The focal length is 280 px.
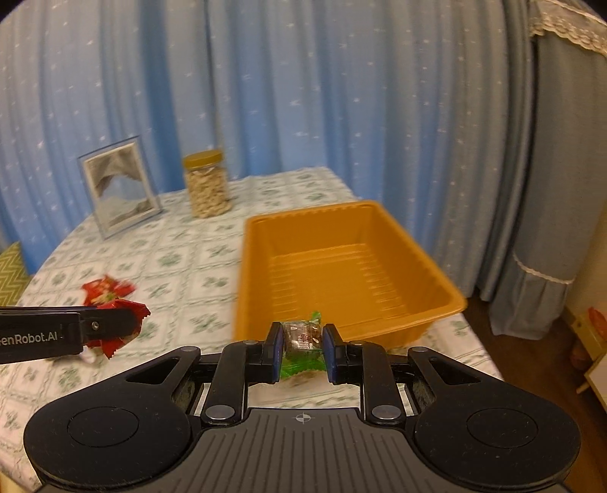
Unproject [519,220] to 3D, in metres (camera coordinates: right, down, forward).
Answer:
(0.976, -0.186, 0.995)

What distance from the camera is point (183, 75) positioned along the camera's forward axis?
2.117 feet

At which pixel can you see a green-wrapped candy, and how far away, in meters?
(302, 338), 0.130 meters

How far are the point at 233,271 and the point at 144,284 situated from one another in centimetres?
16.0

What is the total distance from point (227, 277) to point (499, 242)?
4.088 ft

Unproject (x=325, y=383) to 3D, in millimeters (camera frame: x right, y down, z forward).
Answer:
(23, 118, 259)

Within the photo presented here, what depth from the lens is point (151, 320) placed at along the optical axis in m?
0.354

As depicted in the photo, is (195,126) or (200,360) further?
(195,126)

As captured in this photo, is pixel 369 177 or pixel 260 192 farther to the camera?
pixel 369 177

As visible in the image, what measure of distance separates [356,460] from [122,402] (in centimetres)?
5.5

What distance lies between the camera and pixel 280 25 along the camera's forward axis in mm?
641

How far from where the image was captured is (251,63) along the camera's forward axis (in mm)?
727

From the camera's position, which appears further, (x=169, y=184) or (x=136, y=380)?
(x=169, y=184)

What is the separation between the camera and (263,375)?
8.8cm

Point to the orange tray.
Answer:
(417, 266)

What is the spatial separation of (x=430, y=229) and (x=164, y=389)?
51.42 inches

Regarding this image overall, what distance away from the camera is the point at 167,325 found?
34.4 centimetres

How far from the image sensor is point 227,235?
52.9 centimetres

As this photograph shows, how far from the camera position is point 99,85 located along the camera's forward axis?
621 millimetres
